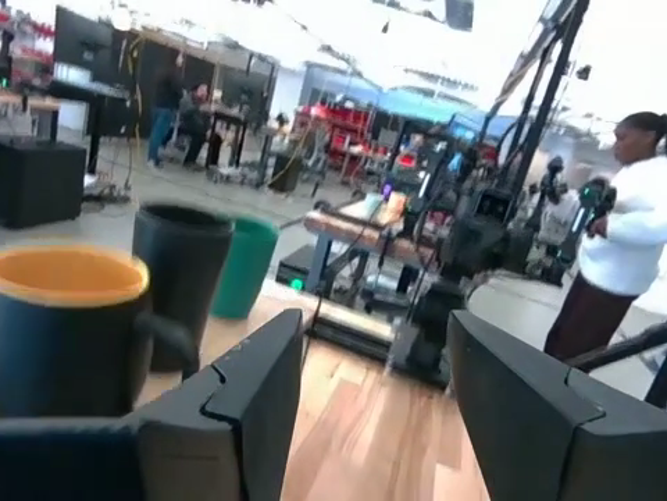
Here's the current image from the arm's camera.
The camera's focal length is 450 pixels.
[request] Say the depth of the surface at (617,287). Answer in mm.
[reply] about 2092 millimetres
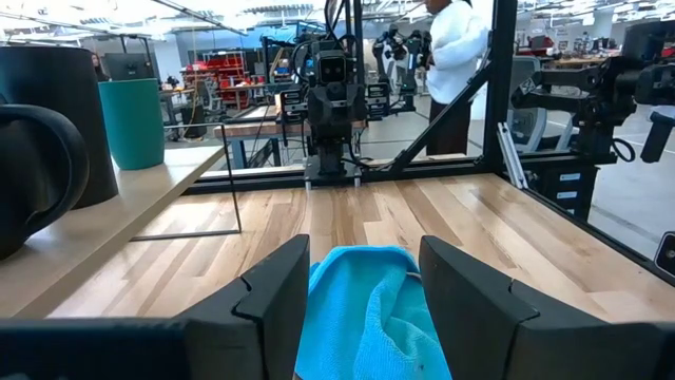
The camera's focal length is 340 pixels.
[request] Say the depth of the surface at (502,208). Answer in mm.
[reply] about 603 millimetres
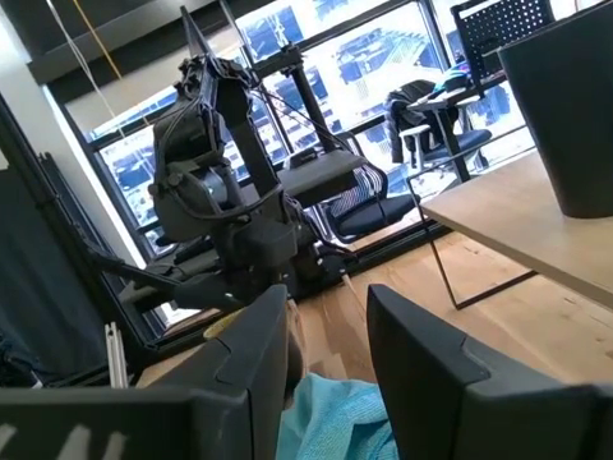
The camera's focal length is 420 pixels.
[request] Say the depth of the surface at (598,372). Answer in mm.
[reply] about 356 millimetres
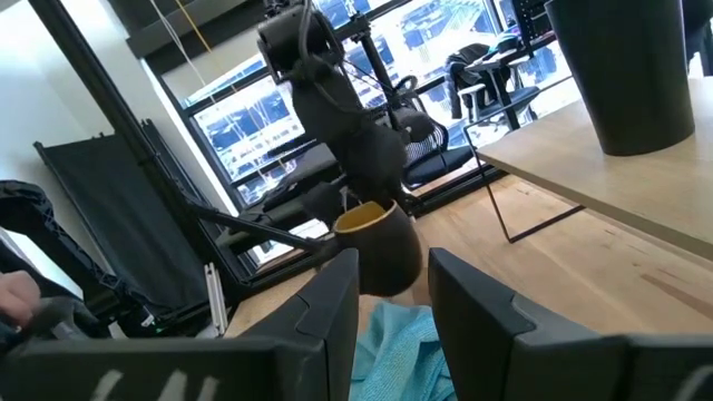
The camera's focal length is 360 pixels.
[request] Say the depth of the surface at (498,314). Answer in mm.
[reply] about 66 millimetres
